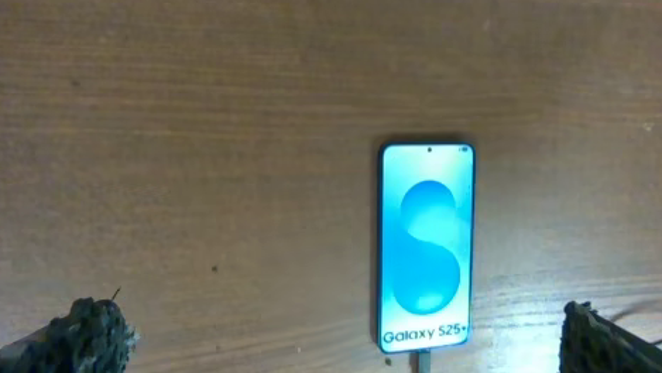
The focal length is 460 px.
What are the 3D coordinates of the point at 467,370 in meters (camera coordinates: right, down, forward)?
(0.112, 0.151, 0.375)

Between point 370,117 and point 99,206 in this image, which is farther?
point 370,117

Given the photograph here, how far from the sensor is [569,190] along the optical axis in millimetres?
377

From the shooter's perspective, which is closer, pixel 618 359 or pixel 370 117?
pixel 618 359

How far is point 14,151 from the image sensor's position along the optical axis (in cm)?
28.0

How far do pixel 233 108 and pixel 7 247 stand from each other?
160mm

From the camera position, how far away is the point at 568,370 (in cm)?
9.3

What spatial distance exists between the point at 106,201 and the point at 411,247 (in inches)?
8.22

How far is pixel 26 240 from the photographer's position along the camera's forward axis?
0.943ft

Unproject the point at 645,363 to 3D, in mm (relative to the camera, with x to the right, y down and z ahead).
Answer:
(49, 27, 69)

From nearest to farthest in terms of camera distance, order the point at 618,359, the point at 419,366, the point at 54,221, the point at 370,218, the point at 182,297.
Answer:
the point at 618,359, the point at 54,221, the point at 182,297, the point at 370,218, the point at 419,366

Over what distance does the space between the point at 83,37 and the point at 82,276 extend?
148 mm

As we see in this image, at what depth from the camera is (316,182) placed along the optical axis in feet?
1.068

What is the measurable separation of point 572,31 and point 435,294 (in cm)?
24.0

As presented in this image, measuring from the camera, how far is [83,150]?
0.289 metres

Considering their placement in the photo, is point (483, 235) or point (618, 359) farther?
point (483, 235)

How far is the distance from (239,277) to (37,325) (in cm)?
12.5

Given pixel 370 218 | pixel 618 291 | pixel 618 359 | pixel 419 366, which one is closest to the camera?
pixel 618 359

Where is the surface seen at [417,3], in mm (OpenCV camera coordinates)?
(63, -133, 326)

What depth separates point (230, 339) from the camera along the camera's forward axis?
12.80 inches

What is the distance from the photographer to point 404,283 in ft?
1.121

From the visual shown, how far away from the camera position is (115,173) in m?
0.294

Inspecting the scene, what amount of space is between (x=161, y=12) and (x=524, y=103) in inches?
10.77
